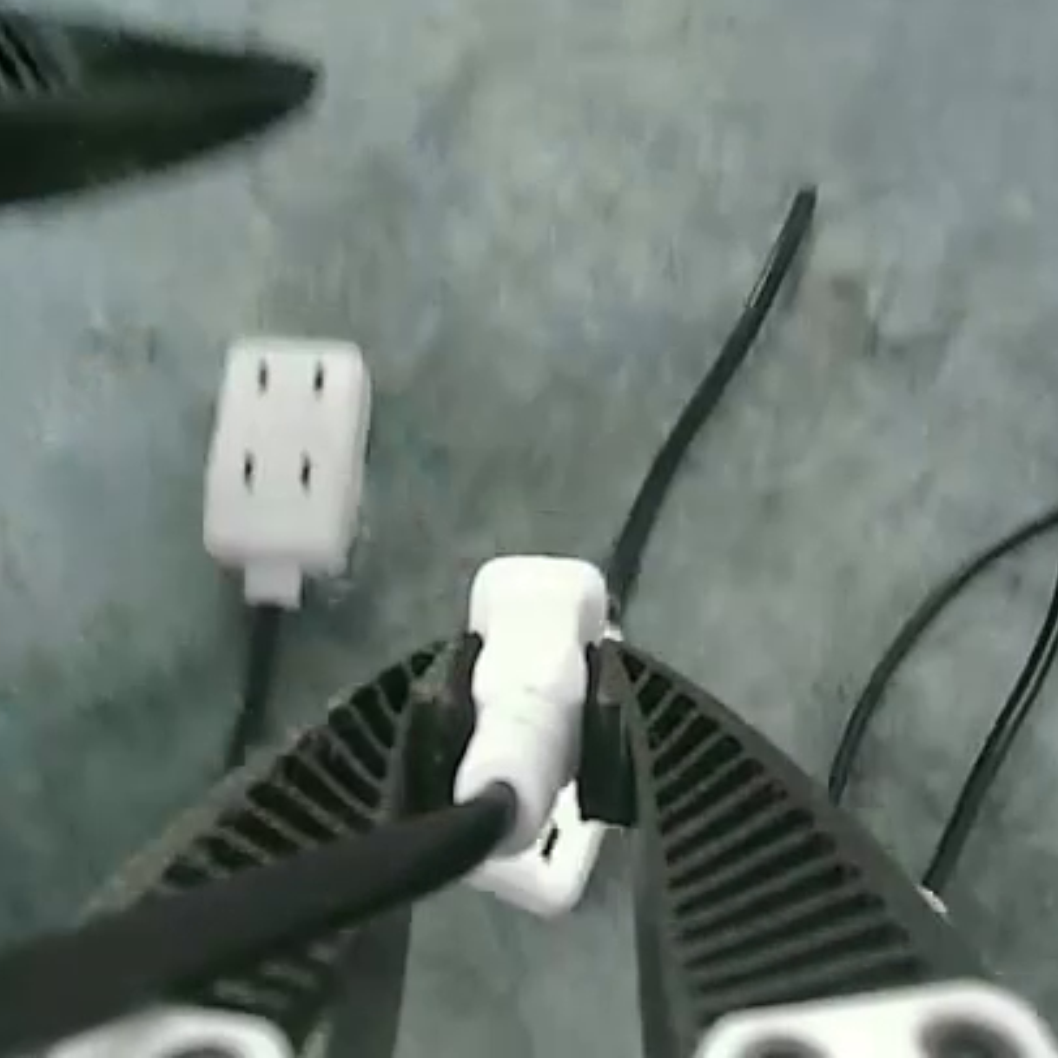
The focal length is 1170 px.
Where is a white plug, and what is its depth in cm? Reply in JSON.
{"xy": [293, 426], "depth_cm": 25.0}
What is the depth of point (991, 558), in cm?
26.6
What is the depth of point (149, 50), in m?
0.160
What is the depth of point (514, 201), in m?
0.299
